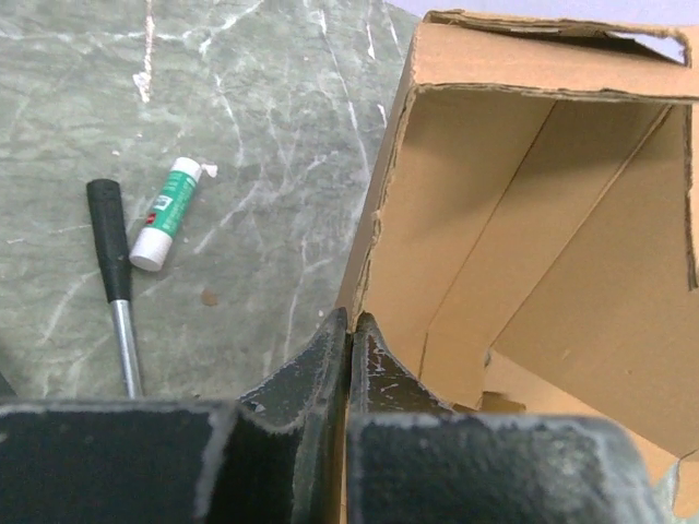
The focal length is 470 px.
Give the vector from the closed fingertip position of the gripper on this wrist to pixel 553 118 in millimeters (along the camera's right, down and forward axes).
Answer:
(111, -98, 106)

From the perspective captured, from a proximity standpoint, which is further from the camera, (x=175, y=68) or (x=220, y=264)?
(x=175, y=68)

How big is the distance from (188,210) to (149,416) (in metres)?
0.32

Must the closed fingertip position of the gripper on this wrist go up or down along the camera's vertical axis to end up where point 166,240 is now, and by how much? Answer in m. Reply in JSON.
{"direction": "up", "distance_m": 0.032}

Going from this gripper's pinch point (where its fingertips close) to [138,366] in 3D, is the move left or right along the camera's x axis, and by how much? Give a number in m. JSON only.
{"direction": "left", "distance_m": 0.125}

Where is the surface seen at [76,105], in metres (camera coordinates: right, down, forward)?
(-0.183, -0.105, 0.324)

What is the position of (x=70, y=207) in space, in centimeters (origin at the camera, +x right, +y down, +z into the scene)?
(-17.3, -3.3, 29.9)

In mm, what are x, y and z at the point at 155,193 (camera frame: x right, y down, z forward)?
(-133, -47, 331)

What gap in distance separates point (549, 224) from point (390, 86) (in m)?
0.28

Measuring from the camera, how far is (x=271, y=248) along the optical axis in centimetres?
36.3

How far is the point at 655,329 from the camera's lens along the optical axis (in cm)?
30.9

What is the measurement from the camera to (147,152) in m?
0.34

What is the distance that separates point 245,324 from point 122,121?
166mm

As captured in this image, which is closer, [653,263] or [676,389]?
[653,263]

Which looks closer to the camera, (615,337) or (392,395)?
(392,395)

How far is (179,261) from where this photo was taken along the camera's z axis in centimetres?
32.4

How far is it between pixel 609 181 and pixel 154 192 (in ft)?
0.97

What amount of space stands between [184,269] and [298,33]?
10.77 inches

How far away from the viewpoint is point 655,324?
1.009 ft

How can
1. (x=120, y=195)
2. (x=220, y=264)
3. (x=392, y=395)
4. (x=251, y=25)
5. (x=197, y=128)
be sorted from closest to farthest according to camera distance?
(x=392, y=395), (x=120, y=195), (x=220, y=264), (x=197, y=128), (x=251, y=25)

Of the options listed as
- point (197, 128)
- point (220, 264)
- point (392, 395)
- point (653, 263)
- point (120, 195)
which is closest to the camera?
point (392, 395)

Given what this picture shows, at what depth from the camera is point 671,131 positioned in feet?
0.81

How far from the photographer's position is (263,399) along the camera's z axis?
80 millimetres

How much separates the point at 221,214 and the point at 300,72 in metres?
0.18

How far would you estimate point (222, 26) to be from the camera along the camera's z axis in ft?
1.36

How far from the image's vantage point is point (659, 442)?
0.36 metres

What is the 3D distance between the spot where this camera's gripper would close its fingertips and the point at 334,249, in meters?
0.25
